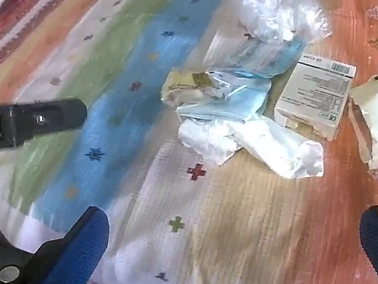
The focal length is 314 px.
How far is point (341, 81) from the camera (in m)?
0.344
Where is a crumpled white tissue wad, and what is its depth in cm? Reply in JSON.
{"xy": [277, 153], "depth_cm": 30.5}
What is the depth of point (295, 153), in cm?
30.5
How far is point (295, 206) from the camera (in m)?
0.283
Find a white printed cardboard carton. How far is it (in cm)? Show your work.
Location: (316, 97)
Endpoints: (286, 83), (346, 105)
Apparent span = √((346 - 286)² + (105 - 83)²) = 64 px
True span ≈ 7.1 cm
Distance from the camera = focal length × true span / apparent span = 314 × 7.1 / 64 = 34.8 cm
